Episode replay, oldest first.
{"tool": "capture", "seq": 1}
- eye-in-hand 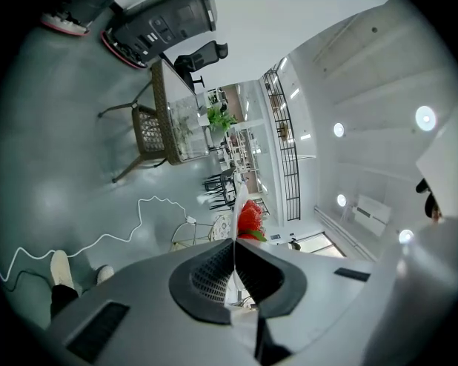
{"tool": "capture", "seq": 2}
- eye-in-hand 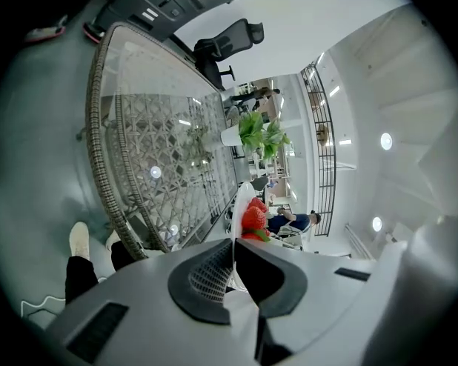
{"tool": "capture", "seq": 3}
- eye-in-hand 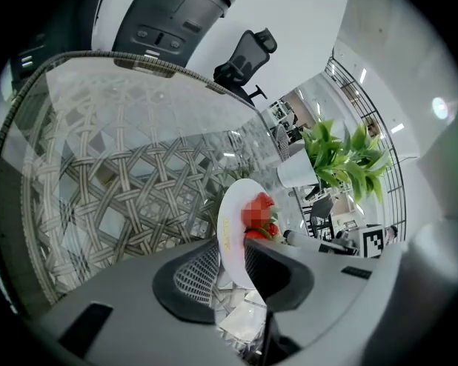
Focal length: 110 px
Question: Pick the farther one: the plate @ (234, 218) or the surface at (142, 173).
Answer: I think the plate @ (234, 218).

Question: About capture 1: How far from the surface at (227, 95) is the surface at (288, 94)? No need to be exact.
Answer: Somewhere around 11 ft.

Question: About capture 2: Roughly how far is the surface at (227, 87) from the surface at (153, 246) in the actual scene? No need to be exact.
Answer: Roughly 12 ft.

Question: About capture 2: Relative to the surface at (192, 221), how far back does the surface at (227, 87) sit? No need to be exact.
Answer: The surface at (227, 87) sits 7 ft further back.

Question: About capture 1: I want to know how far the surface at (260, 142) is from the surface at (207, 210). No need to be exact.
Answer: Somewhere around 14 ft.

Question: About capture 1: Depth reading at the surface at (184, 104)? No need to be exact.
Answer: Estimated at 2 ft.

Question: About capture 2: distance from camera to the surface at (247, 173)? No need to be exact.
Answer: 14 ft or so.

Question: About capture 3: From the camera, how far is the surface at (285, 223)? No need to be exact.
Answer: I'd say 1 ft.

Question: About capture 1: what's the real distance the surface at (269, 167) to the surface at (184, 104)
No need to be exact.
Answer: The distance is about 16 ft.

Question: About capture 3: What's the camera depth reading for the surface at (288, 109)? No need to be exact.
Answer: Depth: 15 ft.

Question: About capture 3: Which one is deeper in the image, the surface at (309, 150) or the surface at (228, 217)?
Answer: It's the surface at (309, 150).

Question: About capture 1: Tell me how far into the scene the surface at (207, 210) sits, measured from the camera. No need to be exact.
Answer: The surface at (207, 210) sits about 8 ft away.

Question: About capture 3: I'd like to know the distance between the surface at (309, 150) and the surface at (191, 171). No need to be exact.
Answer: 1 ft

